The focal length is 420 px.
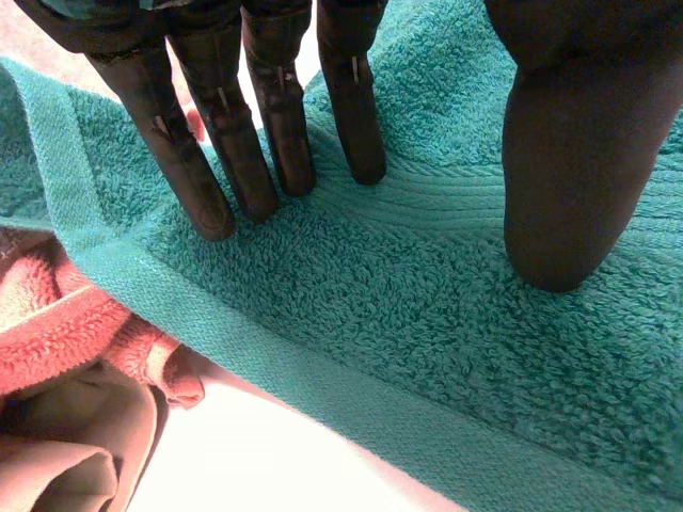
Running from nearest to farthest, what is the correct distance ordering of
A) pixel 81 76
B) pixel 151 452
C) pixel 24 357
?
pixel 24 357 < pixel 151 452 < pixel 81 76

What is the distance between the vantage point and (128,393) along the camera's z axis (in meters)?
0.180

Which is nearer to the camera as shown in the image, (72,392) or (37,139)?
(37,139)

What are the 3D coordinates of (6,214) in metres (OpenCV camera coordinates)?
(-0.152, -0.020, 0.187)

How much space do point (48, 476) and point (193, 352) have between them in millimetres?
62

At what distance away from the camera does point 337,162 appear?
16.7 cm

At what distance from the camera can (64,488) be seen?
0.156 metres

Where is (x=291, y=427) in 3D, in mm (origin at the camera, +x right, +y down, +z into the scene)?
(-18, 58, 145)

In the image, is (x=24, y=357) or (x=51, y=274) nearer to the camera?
(x=24, y=357)

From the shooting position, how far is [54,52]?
559 millimetres

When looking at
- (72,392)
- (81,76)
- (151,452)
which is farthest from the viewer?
(81,76)

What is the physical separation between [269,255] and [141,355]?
59 mm

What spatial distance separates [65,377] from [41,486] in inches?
2.98

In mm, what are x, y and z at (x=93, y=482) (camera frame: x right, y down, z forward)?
(-93, 84, 155)

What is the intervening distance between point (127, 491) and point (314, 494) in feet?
0.243

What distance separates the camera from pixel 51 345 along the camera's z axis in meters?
0.137

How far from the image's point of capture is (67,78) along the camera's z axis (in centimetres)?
57.2

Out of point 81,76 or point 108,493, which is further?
point 81,76

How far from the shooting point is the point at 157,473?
0.154 meters

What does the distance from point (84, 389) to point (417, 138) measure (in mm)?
195

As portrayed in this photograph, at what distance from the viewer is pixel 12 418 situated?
190 millimetres

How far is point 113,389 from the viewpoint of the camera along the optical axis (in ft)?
0.627
